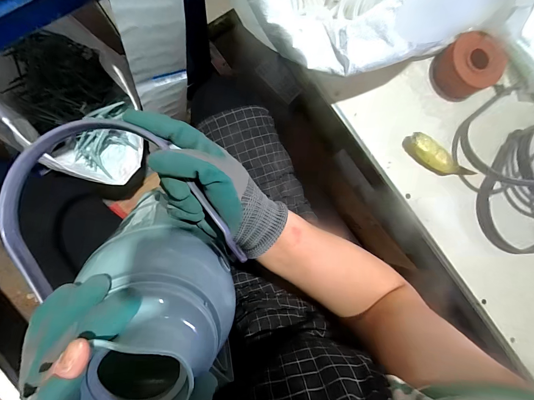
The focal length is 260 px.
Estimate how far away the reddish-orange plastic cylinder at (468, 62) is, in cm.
47.2
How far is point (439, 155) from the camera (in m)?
0.46
